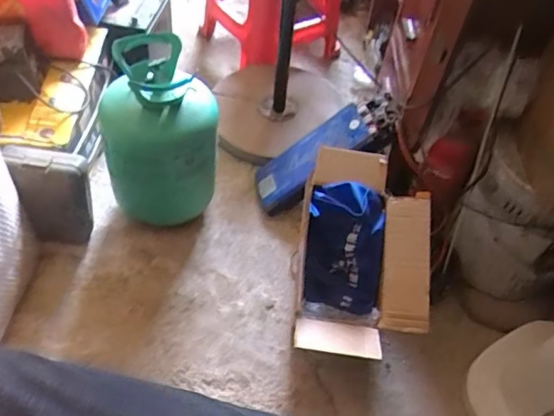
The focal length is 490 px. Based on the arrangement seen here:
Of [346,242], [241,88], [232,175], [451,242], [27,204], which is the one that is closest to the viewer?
[346,242]

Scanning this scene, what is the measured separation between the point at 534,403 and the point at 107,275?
86.4 centimetres

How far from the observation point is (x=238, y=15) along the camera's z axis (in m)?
1.808

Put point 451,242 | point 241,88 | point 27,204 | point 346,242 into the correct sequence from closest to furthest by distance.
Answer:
1. point 346,242
2. point 27,204
3. point 451,242
4. point 241,88

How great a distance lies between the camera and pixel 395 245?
87.8cm

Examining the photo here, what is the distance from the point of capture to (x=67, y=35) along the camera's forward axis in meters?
1.099

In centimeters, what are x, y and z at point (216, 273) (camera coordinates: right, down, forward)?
(-13.6, 14.7, 109.6)

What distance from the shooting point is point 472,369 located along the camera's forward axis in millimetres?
997

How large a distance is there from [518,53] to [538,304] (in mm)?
543

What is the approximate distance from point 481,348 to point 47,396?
971mm

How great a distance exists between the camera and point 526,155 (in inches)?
33.63

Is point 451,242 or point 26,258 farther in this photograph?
point 451,242

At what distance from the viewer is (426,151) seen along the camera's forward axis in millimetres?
1002

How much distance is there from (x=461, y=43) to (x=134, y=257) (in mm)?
774

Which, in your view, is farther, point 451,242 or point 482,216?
point 451,242

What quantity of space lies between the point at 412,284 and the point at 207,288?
44.0cm

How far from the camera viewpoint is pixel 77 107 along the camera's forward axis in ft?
3.826

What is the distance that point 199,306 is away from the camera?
1036 millimetres

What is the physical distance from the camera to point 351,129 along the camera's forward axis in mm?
1127

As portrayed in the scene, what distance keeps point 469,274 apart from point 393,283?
32.0cm

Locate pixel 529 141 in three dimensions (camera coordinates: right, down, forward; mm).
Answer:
(438, -115, 843)

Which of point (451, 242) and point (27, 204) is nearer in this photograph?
point (27, 204)

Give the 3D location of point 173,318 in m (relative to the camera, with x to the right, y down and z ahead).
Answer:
(-0.219, 0.233, 1.028)
